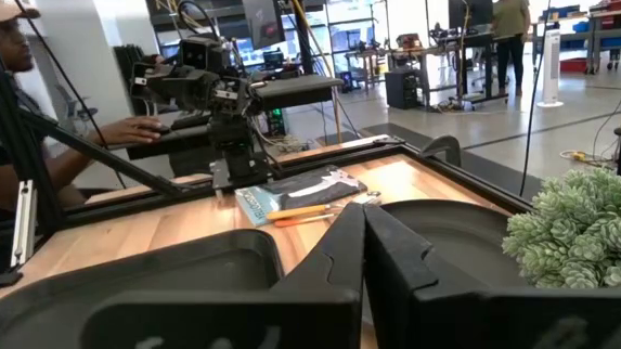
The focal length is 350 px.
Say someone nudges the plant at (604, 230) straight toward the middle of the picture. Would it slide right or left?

left

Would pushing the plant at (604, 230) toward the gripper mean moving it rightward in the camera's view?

no

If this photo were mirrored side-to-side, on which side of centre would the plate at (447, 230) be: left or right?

left

